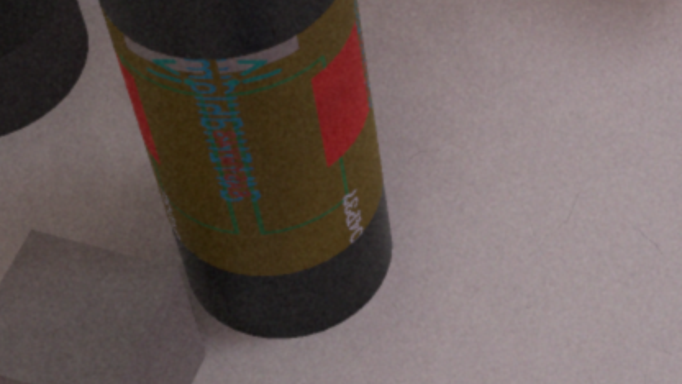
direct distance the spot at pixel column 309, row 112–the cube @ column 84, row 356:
109 millimeters.
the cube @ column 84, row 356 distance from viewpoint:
570 millimeters.
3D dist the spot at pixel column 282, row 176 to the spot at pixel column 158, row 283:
60 millimeters.
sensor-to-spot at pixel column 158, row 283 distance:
584 millimeters.
